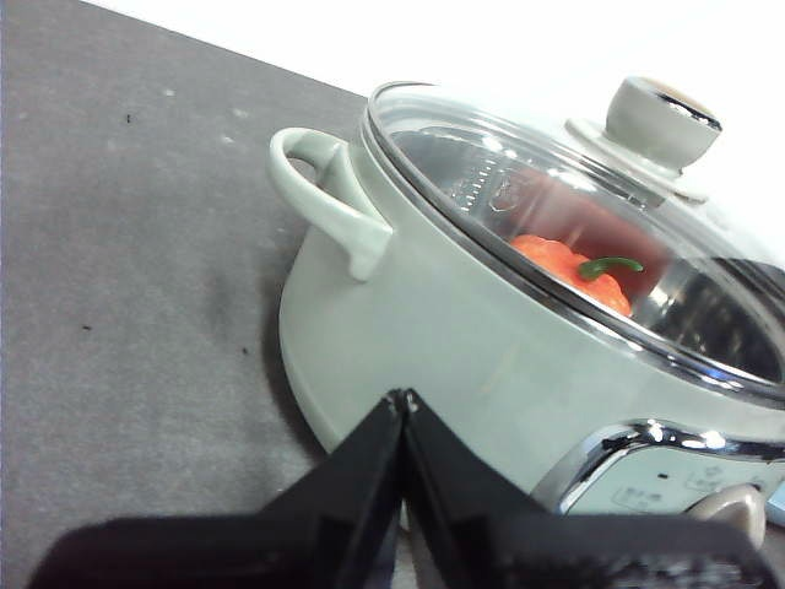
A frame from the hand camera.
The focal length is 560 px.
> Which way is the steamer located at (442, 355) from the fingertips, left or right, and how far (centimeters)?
Right 1.4 cm.
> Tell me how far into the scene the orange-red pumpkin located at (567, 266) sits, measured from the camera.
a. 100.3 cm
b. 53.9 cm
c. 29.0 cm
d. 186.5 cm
c
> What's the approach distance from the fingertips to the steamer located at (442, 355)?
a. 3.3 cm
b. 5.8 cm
b
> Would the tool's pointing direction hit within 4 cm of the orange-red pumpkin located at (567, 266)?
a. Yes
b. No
b
